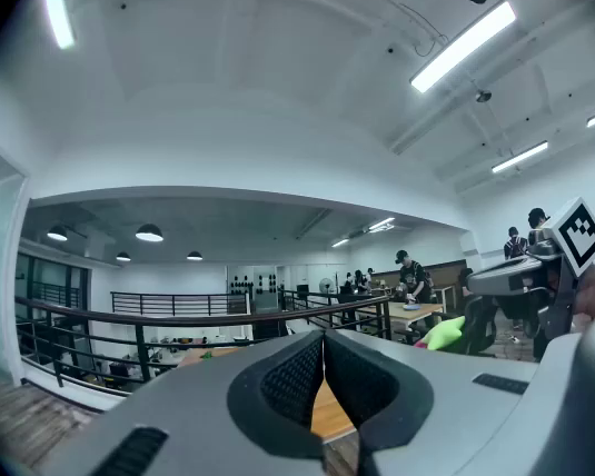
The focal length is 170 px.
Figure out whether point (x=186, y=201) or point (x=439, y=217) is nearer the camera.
point (x=439, y=217)
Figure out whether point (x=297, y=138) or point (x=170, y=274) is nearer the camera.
point (x=297, y=138)
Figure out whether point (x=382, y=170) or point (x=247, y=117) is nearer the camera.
point (x=247, y=117)
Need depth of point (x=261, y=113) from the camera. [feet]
6.3
